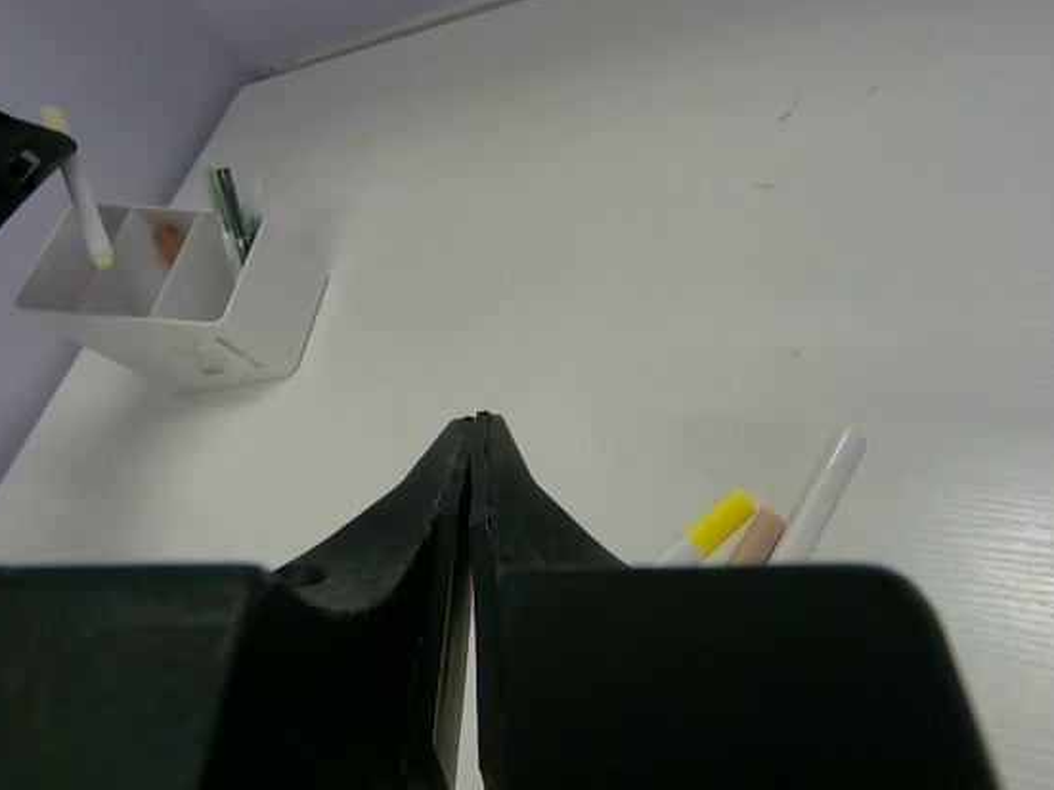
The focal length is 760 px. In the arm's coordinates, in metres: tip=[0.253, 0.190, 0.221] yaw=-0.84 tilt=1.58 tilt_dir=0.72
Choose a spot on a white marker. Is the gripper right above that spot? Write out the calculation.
White marker: pixel (92, 249)
Going straight down, the gripper lands at: (766, 686)
Error right in the picture: about -0.315 m
Error up in the picture: about 0.269 m
Picture right, in the arm's axes = (cos(yaw), sin(yaw)) = (cos(-0.84), sin(-0.84)) = (0.667, -0.745)
Picture up, in the arm's axes = (-sin(yaw), cos(yaw)) = (0.745, 0.667)
Move = error right * picture right + error up * picture up = -0.315 * (0.667, -0.745) + 0.269 * (0.745, 0.667) = (-0.010, 0.414) m
Goal = tip + move = (0.253, 0.190) + (-0.010, 0.414) = (0.243, 0.604) m
Distance to move = sqrt((-0.010)^2 + 0.414^2) = 0.414 m
Lined up (within 0.02 m)? 0.414 >= 0.02, so no
